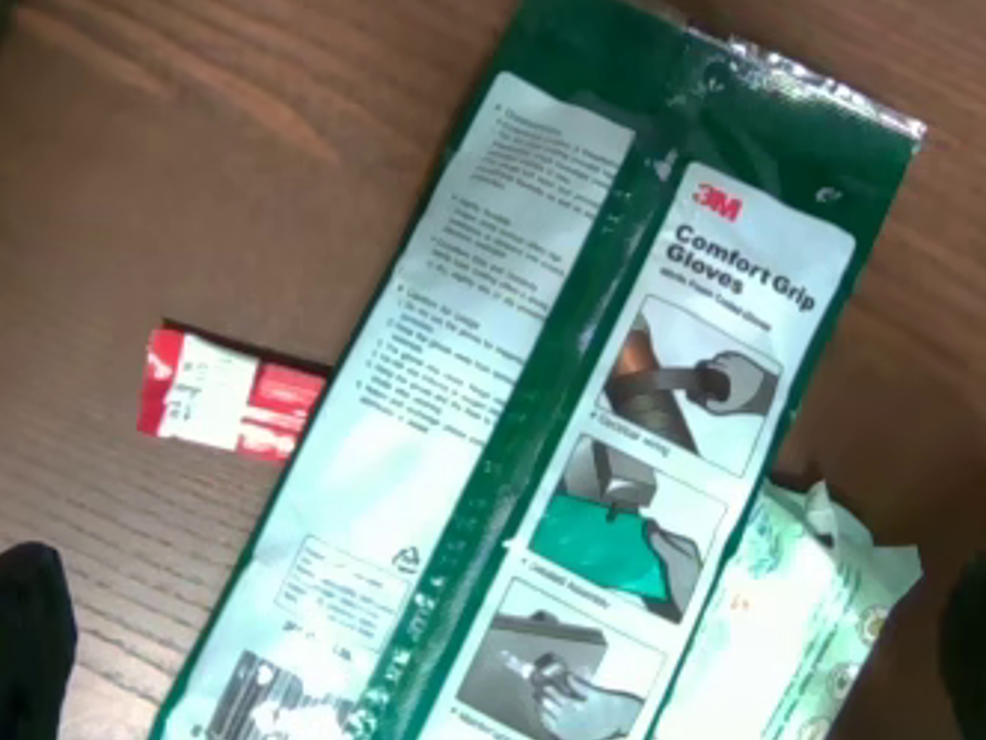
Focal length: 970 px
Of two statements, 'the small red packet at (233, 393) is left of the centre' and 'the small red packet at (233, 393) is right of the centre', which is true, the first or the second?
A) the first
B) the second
A
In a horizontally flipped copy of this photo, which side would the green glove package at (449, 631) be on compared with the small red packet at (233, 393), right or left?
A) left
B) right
A
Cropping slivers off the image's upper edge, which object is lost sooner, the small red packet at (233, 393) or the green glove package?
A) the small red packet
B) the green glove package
A
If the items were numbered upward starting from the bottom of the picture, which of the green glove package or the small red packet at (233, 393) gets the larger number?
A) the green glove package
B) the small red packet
B
